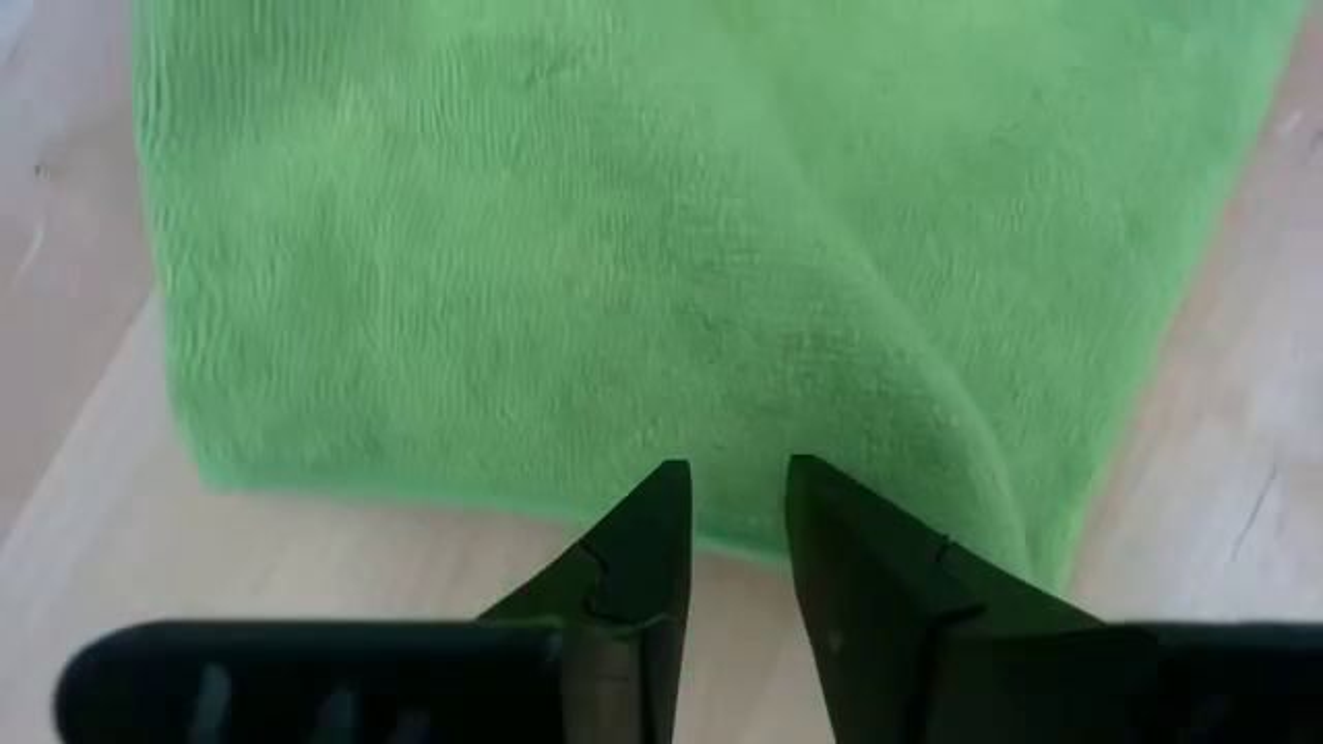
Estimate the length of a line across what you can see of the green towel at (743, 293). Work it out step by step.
Real size ≈ 19.0 cm
Endpoints: (164, 293), (1179, 293)
Size in the image = 1179 - 164 = 1015 px
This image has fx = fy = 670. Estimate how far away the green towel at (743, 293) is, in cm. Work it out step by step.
Depth = focal length × real size / size in the image = 670 × 19.0 / 1015 = 12.5 cm
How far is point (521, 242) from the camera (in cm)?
12.2
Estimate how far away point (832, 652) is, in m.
0.08
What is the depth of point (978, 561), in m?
0.07
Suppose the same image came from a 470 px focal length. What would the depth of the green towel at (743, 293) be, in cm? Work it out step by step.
Depth = focal length × real size / size in the image = 470 × 19.0 / 1015 = 8.8 cm
